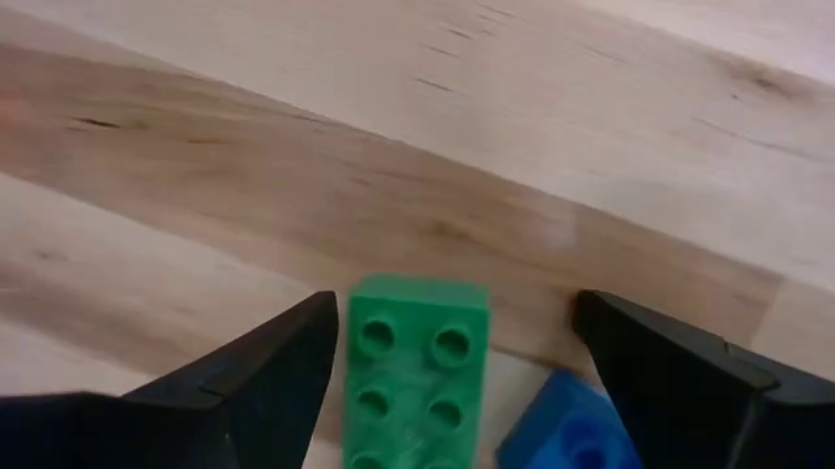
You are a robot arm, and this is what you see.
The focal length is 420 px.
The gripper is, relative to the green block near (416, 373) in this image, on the right.
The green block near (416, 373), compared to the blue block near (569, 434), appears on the left side in the image.
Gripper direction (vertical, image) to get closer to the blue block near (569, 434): down.
